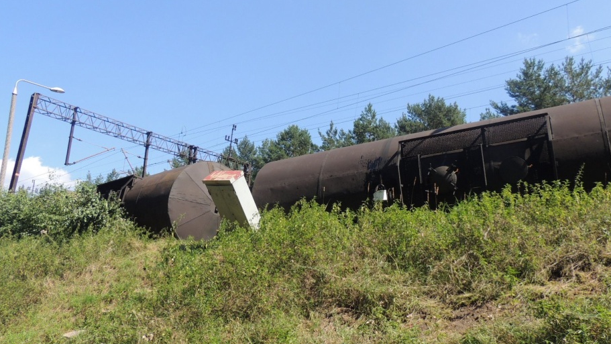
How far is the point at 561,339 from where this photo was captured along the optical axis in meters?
3.50

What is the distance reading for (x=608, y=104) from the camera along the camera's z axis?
25.7ft

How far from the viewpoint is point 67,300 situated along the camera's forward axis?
8167mm

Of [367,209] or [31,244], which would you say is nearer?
[367,209]

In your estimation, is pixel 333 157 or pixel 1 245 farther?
pixel 1 245

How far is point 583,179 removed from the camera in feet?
24.9

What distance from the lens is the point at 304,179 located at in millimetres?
10877

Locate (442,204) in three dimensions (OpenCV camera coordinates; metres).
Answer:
(2.64, 0.62, 8.50)

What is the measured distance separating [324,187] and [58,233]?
828cm

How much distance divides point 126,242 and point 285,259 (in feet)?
21.4

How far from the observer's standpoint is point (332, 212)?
8778 mm

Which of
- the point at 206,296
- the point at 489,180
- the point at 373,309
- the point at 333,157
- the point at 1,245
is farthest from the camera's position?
the point at 1,245

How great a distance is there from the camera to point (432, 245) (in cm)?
606

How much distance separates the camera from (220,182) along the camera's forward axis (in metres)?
9.80

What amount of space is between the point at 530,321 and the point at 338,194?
635cm

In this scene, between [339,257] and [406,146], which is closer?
[339,257]

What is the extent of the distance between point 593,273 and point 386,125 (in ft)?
117

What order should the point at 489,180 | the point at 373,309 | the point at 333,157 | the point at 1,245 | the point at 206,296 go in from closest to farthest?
1. the point at 373,309
2. the point at 206,296
3. the point at 489,180
4. the point at 333,157
5. the point at 1,245

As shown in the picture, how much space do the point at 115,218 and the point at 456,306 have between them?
1149cm

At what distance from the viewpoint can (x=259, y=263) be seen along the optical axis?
665 cm

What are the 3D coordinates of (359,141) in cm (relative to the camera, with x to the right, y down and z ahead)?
(484, -278, 3988)

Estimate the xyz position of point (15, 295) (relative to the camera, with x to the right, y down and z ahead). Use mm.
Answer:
(-5301, 2253, 8098)

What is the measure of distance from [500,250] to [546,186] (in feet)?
8.59
